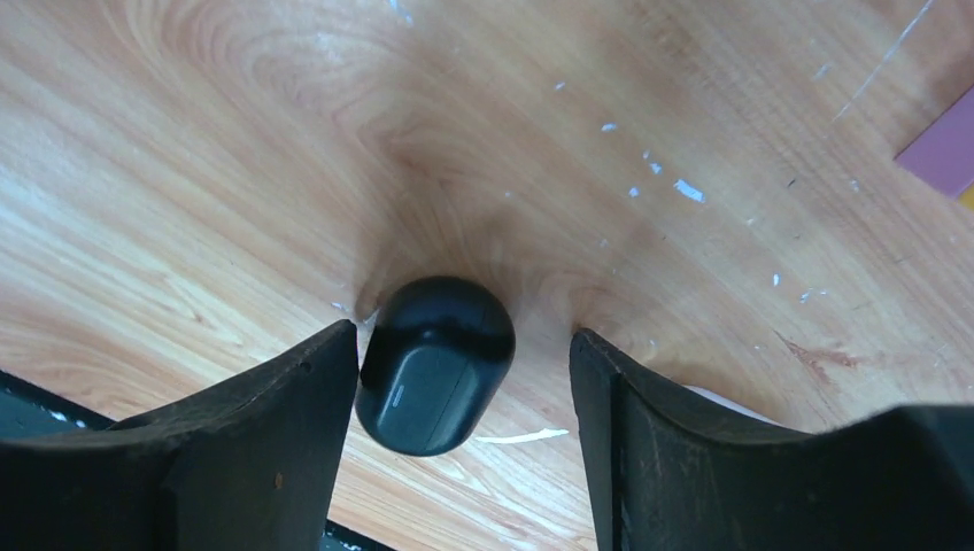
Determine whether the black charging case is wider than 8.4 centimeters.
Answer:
no
